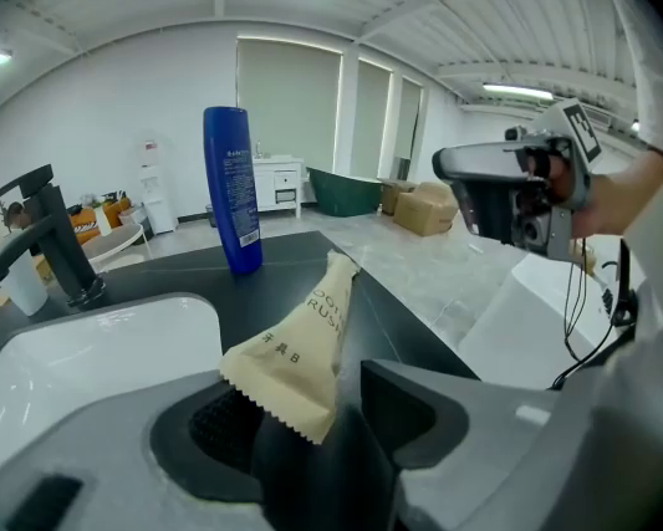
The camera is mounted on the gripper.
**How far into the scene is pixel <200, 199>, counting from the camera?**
2.3 m

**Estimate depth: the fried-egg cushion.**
no fried-egg cushion in view

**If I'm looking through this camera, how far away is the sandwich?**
not in the image

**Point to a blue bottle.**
<234, 190>

